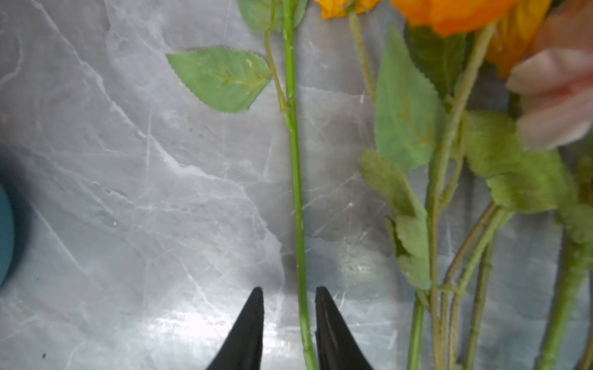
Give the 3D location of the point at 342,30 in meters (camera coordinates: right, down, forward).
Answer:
(0.030, -0.078, 0.117)

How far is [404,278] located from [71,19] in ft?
0.767

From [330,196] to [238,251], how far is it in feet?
0.195

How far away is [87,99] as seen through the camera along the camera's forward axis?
0.118m

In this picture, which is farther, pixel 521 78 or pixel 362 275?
pixel 362 275

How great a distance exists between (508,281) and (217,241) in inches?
6.44

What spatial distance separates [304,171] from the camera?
0.383ft

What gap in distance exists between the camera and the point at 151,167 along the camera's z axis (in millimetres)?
118

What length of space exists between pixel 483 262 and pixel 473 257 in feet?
0.049

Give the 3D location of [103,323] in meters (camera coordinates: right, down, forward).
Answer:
(-0.106, 0.077, 0.118)

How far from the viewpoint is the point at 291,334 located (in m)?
0.117

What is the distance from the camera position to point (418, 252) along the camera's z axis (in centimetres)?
8.4

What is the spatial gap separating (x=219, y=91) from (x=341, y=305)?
13.1 cm

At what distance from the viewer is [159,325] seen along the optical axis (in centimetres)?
11.8

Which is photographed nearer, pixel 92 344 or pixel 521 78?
pixel 521 78

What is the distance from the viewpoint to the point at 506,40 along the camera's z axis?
0.075 m

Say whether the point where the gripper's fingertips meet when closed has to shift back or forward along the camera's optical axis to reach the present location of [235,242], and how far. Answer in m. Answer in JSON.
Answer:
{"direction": "forward", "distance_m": 0.023}

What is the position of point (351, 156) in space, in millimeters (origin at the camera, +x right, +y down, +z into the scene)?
(35, -12, 117)

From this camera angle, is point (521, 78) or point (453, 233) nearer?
point (521, 78)

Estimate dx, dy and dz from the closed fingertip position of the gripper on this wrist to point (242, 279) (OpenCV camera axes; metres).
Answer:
(-0.025, 0.003, 0.023)

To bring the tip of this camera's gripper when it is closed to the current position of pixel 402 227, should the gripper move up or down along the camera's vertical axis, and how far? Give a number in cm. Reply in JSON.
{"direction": "up", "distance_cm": 3.3}

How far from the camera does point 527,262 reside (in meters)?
0.115

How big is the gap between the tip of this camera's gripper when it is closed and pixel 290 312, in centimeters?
3.0

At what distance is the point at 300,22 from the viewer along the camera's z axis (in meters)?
0.117

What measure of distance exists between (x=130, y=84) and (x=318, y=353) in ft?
0.534
